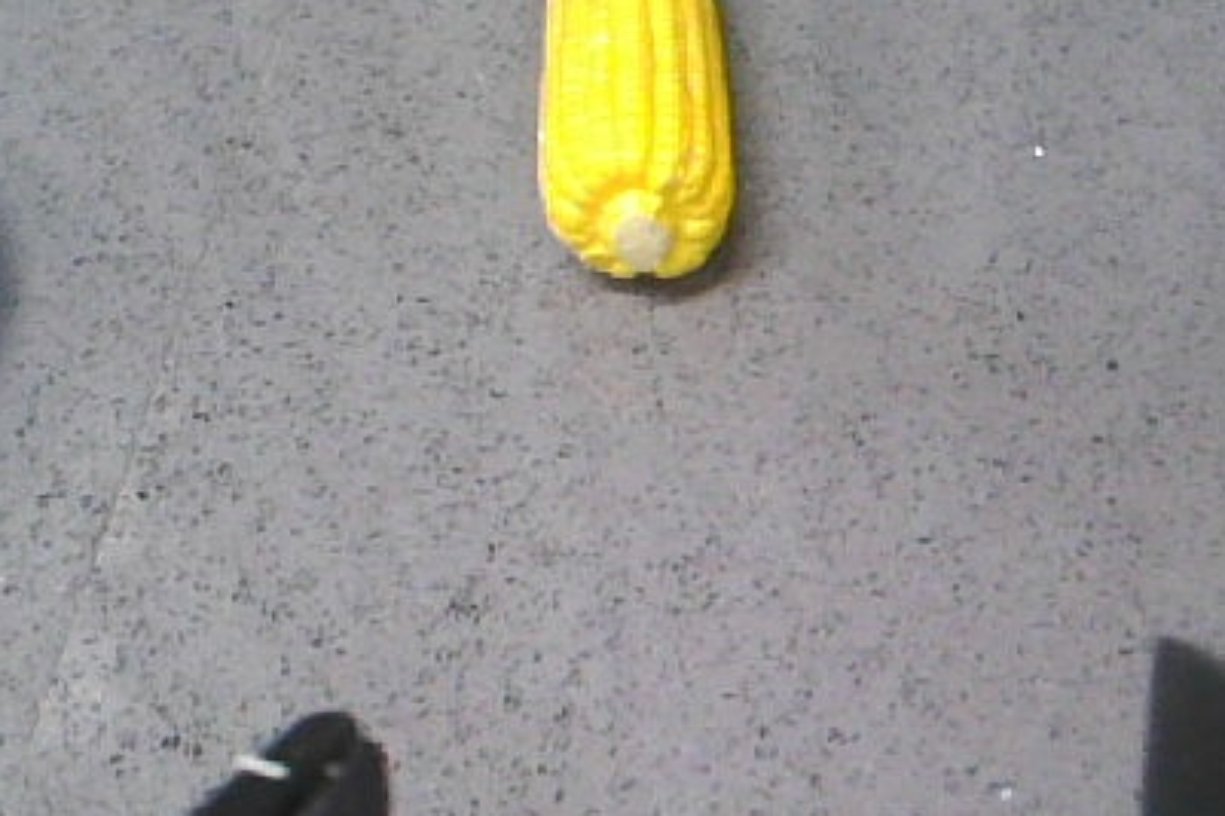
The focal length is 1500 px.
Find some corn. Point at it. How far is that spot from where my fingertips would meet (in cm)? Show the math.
Where the fingertips would meet: pixel (783, 811), depth ~ 11.7 cm
Corn: pixel (636, 142), depth ~ 36.5 cm
Forward = object depth - fingertip depth = 36.5 - 11.7 = 24.8 cm
Right of the fingertips ~ -2.9 cm
Down from the fingertips ~ -9.4 cm
Distance = sqrt(forward**2 + right**2 + down**2) = sqrt(24.8**2 + (-2.9)**2 + (-9.4)**2) = 26.7 cm
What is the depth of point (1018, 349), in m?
0.381
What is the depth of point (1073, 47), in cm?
46.1
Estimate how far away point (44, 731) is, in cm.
31.3
